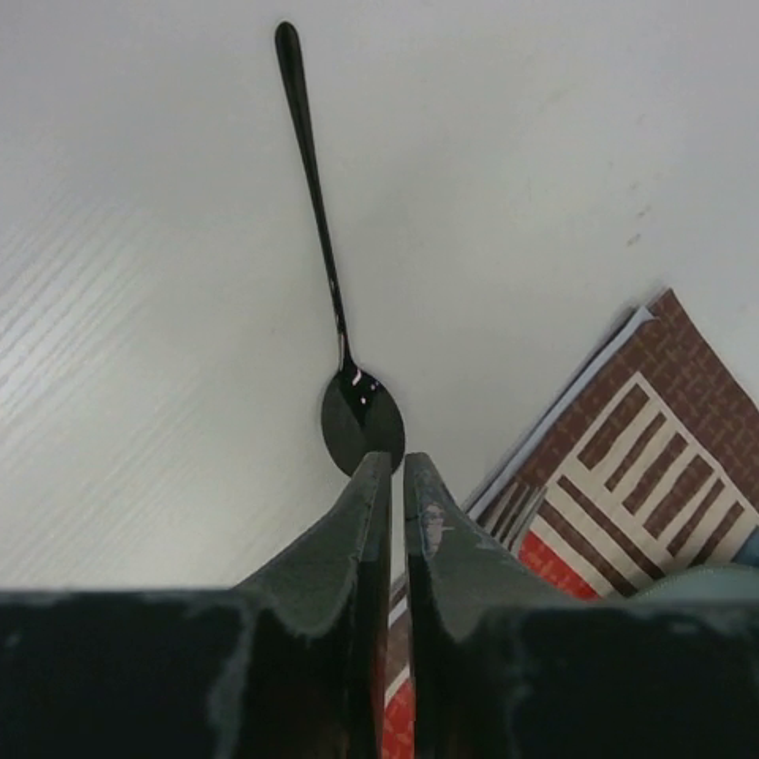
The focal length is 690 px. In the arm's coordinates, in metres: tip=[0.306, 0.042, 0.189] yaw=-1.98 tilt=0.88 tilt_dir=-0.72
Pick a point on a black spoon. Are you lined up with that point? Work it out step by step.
Black spoon: at (359, 411)
Going straight down, the gripper lands at: (266, 399)
Gap right in the picture ≈ 0.041 m
Gap up in the picture ≈ -0.006 m
Picture right, in the arm's axes = (cos(yaw), sin(yaw)) = (cos(-1.98), sin(-1.98)) = (-0.398, -0.917)
Picture up, in the arm's axes = (-sin(yaw), cos(yaw)) = (0.917, -0.398)
Move = gap right × picture right + gap up × picture up = 0.041 × (-0.398, -0.917) + (-0.006) × (0.917, -0.398) = (-0.022, -0.035) m
Target = tip + move = (0.306, 0.042) + (-0.022, -0.035) = (0.284, 0.007) m
Length of the move = √((-0.022)² + (-0.035)²) = 0.041 m
Lined up (within 0.02 m)? 0.041 ≥ 0.02, so no
